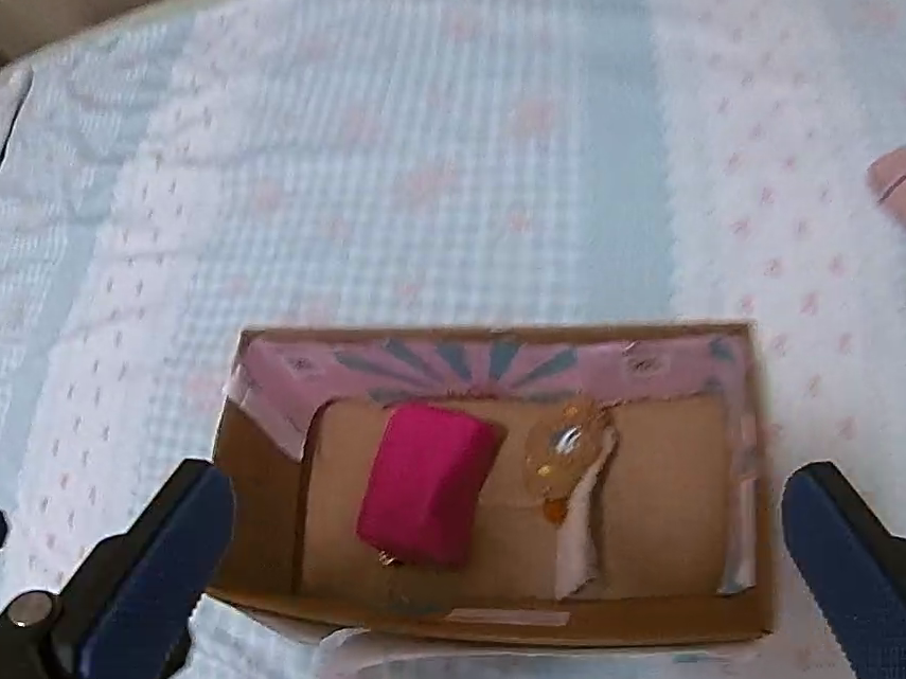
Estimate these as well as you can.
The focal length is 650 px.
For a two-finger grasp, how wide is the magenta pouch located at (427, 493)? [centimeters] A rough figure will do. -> 7 cm
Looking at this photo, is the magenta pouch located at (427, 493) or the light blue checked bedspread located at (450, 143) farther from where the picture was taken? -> the light blue checked bedspread
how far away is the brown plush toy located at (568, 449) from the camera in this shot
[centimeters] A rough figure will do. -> 37 cm
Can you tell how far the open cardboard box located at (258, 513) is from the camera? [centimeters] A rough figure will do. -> 38 cm
